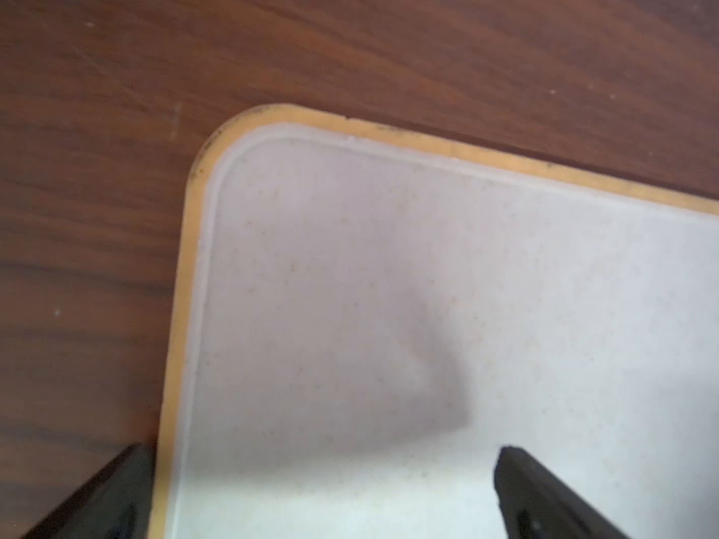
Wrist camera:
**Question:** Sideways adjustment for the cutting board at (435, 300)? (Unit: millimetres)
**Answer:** Right 34 mm

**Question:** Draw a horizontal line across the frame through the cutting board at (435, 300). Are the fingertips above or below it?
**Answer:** Below

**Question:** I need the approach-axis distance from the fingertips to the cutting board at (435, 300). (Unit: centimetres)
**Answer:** ~2.5 cm

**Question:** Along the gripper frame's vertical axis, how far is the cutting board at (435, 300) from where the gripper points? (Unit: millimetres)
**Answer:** Up 28 mm

